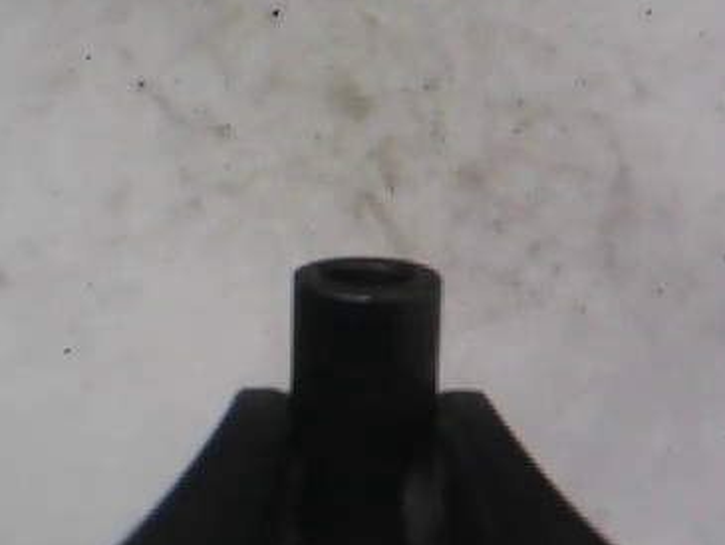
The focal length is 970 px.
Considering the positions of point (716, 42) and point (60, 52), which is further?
point (716, 42)

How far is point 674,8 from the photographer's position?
365 millimetres

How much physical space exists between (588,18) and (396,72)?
0.078 metres

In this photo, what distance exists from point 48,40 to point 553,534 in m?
0.299

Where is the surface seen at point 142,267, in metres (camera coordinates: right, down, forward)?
(-0.073, -0.002, 0.322)

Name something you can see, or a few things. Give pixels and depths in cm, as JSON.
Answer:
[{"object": "white bench", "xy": [684, 156], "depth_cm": 35.2}]

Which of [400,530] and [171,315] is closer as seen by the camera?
[400,530]

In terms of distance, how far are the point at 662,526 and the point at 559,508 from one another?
251 millimetres

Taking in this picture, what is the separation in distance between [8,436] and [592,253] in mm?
200

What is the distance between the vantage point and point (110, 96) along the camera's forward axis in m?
0.334

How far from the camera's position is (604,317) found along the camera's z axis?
33.5cm

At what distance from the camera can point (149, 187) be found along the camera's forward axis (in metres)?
0.328

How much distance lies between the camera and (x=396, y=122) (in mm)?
343

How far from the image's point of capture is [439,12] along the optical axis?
1.163 feet

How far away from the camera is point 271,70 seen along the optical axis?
0.342 m

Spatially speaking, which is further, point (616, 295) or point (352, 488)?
point (616, 295)

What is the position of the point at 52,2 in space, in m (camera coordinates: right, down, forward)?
(-0.110, -0.095, 0.339)

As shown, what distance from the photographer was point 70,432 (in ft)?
1.013
